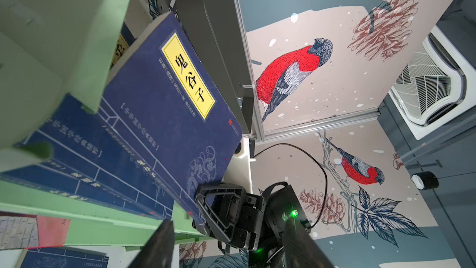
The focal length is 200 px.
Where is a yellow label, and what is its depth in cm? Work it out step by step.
Location: (199, 94)
Edge pixels: (168, 40), (209, 111)
Span in the image = sqrt((209 - 168)^2 + (111 - 40)^2) = 82 px
Actual span: about 8.0 cm
Distance = focal length * actual span / span in the image = 200 * 8.0 / 82 = 19.5 cm
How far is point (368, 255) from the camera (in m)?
0.682
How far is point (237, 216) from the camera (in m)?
0.261
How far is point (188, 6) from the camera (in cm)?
22.9
